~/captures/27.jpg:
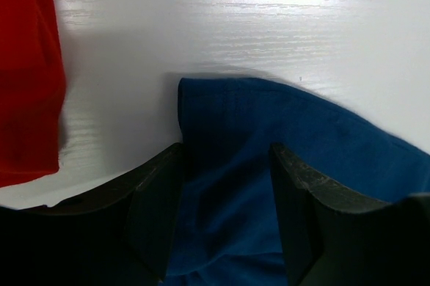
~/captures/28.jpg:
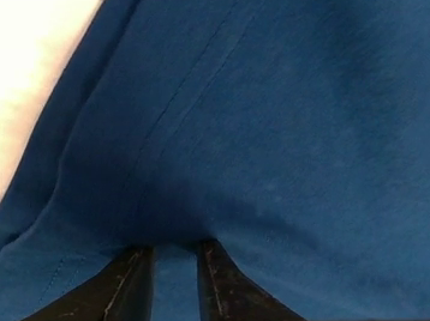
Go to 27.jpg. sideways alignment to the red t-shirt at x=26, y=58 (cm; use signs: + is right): -6.5
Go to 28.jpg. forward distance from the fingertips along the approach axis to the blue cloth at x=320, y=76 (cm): 1.6
